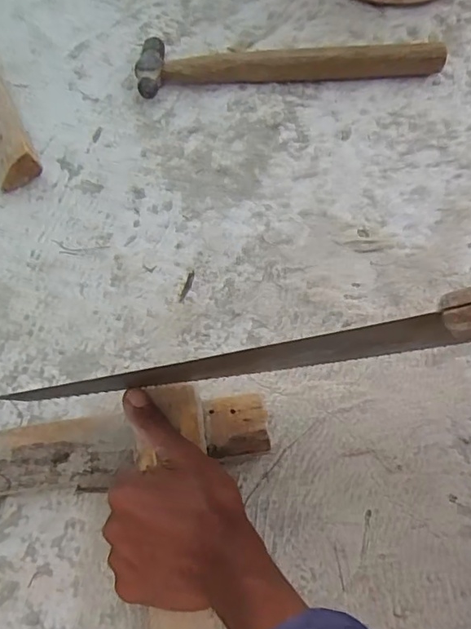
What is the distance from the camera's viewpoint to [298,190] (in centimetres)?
55.1

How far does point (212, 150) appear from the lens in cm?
57.5

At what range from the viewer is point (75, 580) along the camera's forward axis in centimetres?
41.1

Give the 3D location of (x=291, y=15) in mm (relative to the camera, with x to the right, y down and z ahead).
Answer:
(67, -355, 647)

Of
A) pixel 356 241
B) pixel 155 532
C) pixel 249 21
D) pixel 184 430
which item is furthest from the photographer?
pixel 249 21

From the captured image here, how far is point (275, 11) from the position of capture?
650 millimetres

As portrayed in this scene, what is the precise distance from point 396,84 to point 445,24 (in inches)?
4.36

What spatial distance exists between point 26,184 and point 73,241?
86mm

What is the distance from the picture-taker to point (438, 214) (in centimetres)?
53.4

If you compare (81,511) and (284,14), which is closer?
(81,511)

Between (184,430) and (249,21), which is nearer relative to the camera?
(184,430)

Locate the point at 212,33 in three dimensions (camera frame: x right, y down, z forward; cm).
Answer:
(-2.7, -32.9, 63.9)

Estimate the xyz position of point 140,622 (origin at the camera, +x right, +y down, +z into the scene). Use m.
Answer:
(-0.075, 0.244, 0.396)

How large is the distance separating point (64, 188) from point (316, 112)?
0.939 feet

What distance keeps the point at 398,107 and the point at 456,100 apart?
65 mm

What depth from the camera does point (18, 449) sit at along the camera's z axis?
418 mm

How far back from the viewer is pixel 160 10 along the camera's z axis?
660mm

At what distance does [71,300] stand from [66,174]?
15.0 cm

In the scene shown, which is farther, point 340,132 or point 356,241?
point 340,132

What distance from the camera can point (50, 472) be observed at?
0.42 m

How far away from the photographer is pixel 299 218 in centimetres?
53.8

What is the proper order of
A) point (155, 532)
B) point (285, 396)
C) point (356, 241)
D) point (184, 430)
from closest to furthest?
point (155, 532)
point (184, 430)
point (285, 396)
point (356, 241)

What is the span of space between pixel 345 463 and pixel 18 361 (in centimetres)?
31.5
